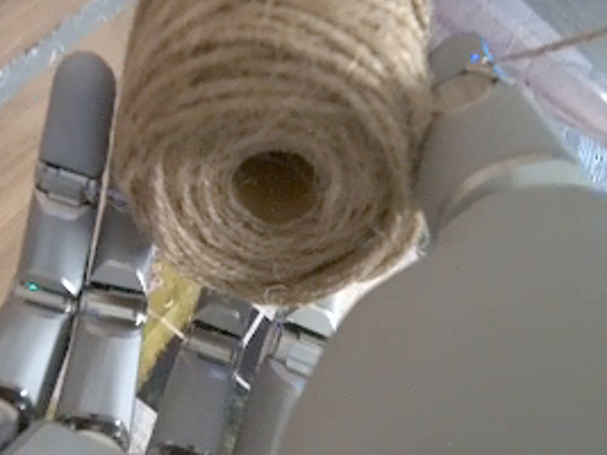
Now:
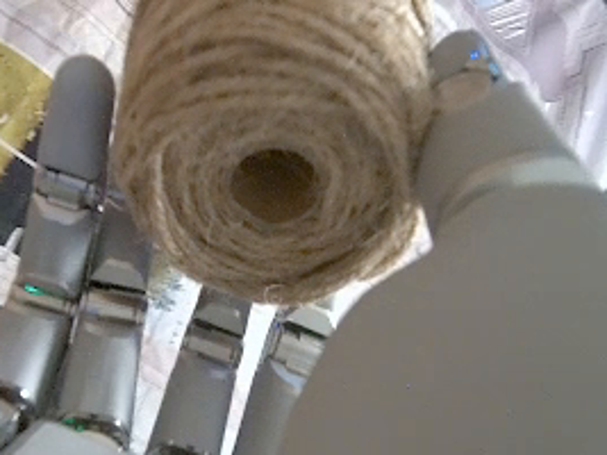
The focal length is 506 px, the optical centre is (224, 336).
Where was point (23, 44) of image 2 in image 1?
hidden
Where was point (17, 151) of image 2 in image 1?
[177, 330]
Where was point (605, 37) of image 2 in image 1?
out of view
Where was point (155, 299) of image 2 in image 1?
out of view
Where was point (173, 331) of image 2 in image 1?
out of view
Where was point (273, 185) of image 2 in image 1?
moved
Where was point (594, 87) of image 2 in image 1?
out of view
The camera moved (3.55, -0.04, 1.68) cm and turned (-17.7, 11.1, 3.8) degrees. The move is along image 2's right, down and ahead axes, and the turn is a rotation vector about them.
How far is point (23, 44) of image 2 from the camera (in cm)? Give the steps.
Match in image 1: hidden, so can't triangulate
Estimated depth ≈ 45.0 cm
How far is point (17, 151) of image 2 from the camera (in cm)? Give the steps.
Match in image 1: (177, 330)
Lens distortion: small, but non-square pixels can throw off triangulation
Estimated depth ≈ 43.8 cm
